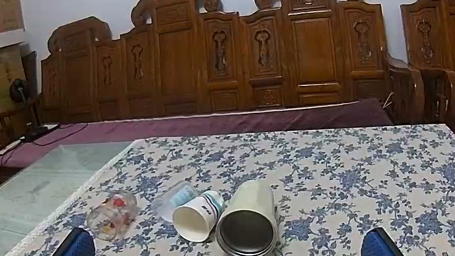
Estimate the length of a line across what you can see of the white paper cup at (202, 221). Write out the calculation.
Real size ≈ 6.7 cm
Edges: (191, 199), (210, 235)
Size in pixels = sqrt((210 - 191)^2 + (235 - 199)^2) = 41 px
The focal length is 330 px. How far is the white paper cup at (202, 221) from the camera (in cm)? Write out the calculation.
Distance from the camera = focal length * real size / size in pixels = 330 * 6.7 / 41 = 53.9 cm
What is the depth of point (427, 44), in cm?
133.3
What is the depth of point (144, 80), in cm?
179.7
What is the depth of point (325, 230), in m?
0.522
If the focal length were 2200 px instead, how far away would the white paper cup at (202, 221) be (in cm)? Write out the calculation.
Distance from the camera = focal length * real size / size in pixels = 2200 * 6.7 / 41 = 359.5 cm
